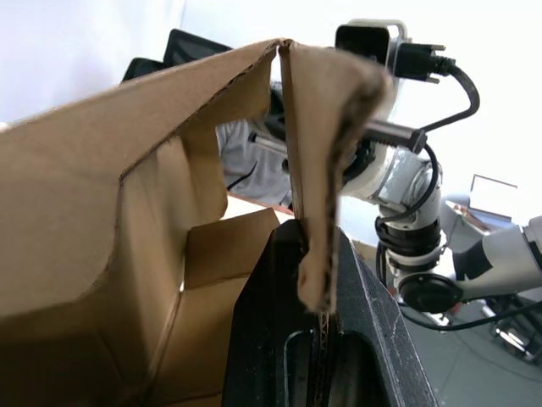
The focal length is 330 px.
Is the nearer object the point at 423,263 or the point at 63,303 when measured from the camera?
the point at 63,303

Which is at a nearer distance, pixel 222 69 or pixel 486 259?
pixel 222 69

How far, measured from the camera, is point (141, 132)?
61 mm

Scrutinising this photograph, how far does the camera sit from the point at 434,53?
0.609 feet

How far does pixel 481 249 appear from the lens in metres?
0.350

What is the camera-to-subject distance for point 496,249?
13.32 inches

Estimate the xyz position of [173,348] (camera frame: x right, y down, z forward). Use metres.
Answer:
(-0.030, 0.045, 0.102)

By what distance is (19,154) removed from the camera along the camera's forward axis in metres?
0.076

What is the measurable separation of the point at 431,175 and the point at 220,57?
0.266m

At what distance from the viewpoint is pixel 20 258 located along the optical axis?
7.7cm

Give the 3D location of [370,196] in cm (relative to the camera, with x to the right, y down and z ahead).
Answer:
(8.3, -0.5, 27.7)

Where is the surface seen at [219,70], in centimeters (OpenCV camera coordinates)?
(-0.9, -2.4, 6.1)

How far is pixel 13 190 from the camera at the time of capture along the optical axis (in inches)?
2.99

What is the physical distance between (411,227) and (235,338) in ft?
0.957

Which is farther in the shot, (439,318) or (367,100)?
(439,318)

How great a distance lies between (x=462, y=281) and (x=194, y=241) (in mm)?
318

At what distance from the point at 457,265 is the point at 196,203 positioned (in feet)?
1.028

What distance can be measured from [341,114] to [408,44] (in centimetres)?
15.8

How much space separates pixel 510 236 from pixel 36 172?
1.305ft

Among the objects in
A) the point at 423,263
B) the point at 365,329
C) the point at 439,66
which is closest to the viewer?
the point at 365,329

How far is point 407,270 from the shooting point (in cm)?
35.0

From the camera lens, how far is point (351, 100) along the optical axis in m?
0.065

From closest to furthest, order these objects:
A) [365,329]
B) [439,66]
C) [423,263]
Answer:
[365,329]
[439,66]
[423,263]
